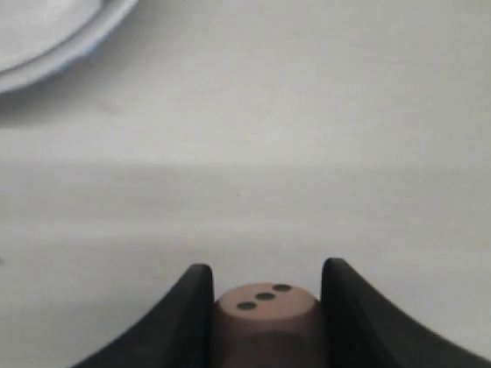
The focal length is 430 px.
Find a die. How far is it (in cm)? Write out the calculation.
Pixel: (269, 335)
Edges: (211, 351), (327, 351)
Apparent size = 327 - 211 = 116 px
Real size ~ 2.8 cm
Distance from the camera = focal length * real size / apparent size = 430 * 2.8 / 116 = 10.4 cm
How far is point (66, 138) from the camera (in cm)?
20.0
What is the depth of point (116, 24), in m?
0.159
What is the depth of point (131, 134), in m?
0.205
